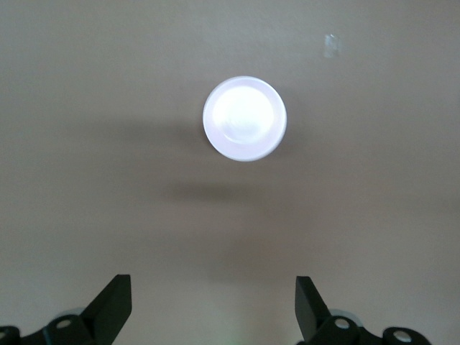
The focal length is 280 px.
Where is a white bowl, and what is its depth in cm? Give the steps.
Position in the image: (245, 111)
Endpoints: (244, 76), (244, 160)
Size in pixels = 160 − 76 = 84 px
Actual size ≈ 12.2 cm
Depth = focal length × actual size ÷ size in pixels = 280 × 12.2 ÷ 84 = 40.7 cm
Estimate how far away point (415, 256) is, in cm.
53.3
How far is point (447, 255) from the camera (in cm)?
53.3
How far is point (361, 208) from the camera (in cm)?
49.8
